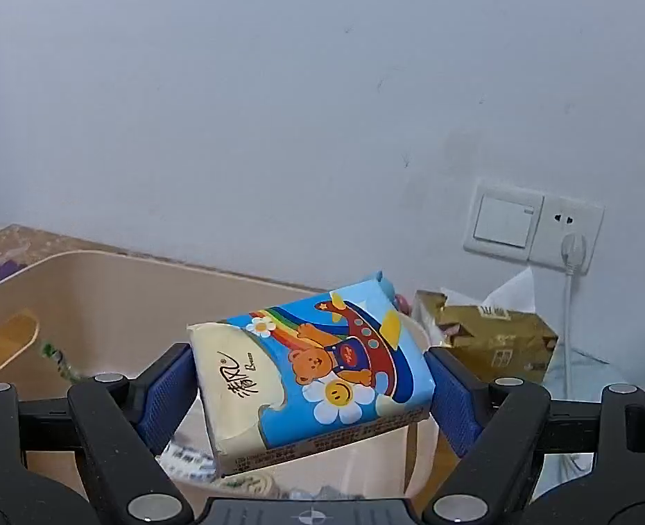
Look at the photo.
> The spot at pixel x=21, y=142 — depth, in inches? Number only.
27.0
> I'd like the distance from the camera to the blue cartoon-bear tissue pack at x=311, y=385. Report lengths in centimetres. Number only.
12.6
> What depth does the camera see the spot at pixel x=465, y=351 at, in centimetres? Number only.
47.4
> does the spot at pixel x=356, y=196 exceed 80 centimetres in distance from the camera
no
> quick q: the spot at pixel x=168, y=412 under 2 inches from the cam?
no
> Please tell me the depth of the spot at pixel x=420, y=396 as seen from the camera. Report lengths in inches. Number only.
5.0
